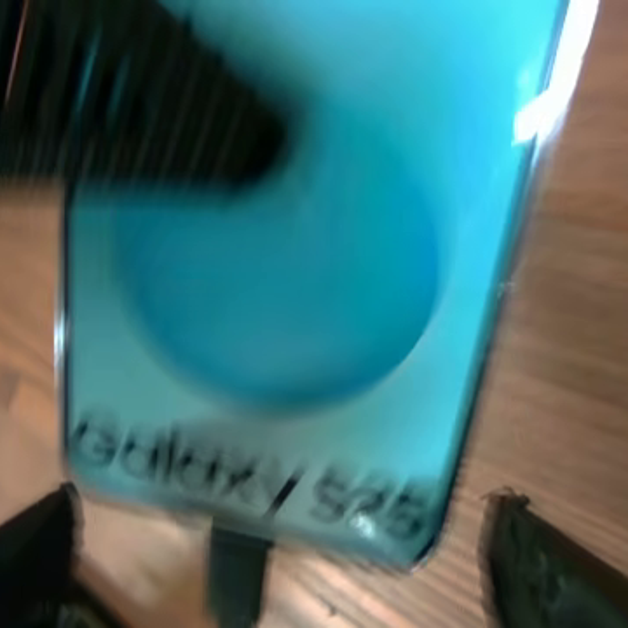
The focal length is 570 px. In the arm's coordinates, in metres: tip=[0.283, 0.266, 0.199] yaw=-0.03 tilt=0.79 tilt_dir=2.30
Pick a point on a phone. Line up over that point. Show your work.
Phone: at (288, 262)
Going straight down, the gripper lands at: (281, 520)
Gap right in the picture ≈ 0.009 m
Gap up in the picture ≈ 0.041 m
Picture right, in the arm's axes = (cos(yaw), sin(yaw)) = (cos(-0.03), sin(-0.03)) = (1.000, -0.030)
Picture up, in the arm's axes = (-sin(yaw), cos(yaw)) = (0.030, 1.000)
Move = gap right × picture right + gap up × picture up = 0.009 × (1.000, -0.030) + 0.041 × (0.030, 1.000) = (0.010, 0.041) m
Target = tip + move = (0.283, 0.266) + (0.010, 0.041) = (0.293, 0.307) m
Distance to move = √(0.010² + 0.041²) = 0.042 m
Lined up already (within 0.02 m)? 0.042 ≥ 0.02, so no
